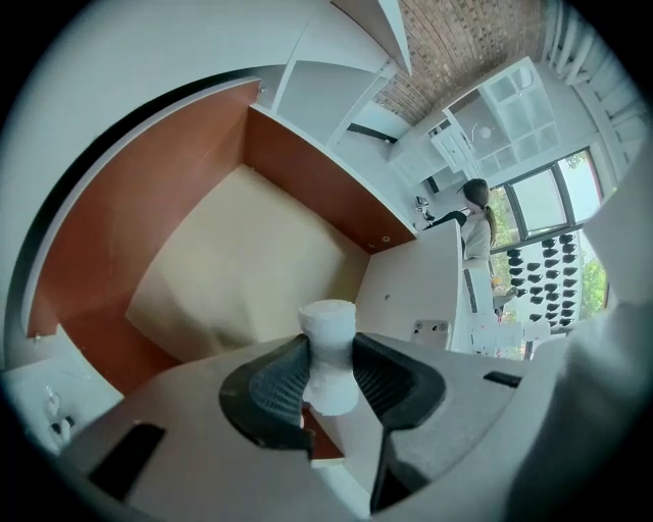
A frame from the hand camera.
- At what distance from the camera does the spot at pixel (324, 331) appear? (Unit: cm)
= 9.6
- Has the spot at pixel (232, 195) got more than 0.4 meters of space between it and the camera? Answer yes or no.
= No
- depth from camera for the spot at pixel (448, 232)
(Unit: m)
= 0.158
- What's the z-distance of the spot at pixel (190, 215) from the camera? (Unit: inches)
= 6.2
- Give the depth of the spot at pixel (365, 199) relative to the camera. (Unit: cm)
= 18.6
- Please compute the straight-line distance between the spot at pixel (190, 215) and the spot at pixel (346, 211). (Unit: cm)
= 21.5
